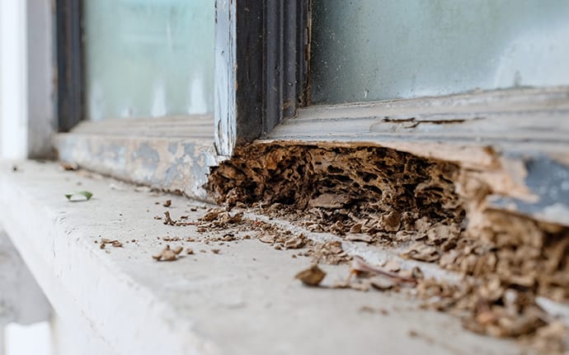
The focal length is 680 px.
Identify whichever of the point at 505,282 and the point at 477,83 lies farther from the camera.
The point at 477,83

Compute the depth of the dried leaf at 377,271 in camera coordinates.
40.1cm

The point at 422,39 or the point at 305,23, which one's closer?
The point at 422,39

Give the 3D distance separating the point at 422,39 and the dried leaf at 377,271.
17.3cm

Judging from the image, how far is the point at 505,282 from the point at 477,83?
14.0cm

